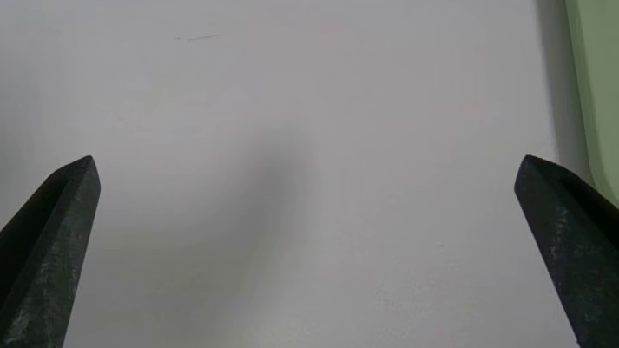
How far is the spot at 611,55 to the spot at 457,116? In inches, please.
Answer:
About 2.8 inches
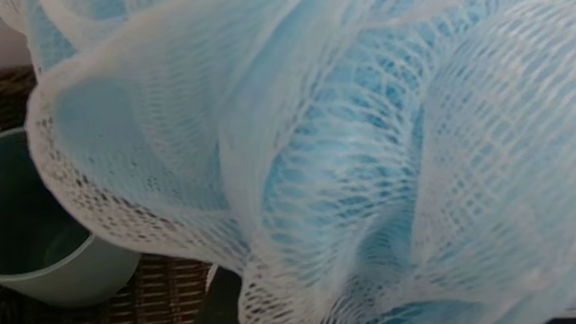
How far is the spot at 172,271 to the spot at 20,255? In inches, please.
Answer:
About 3.4 inches
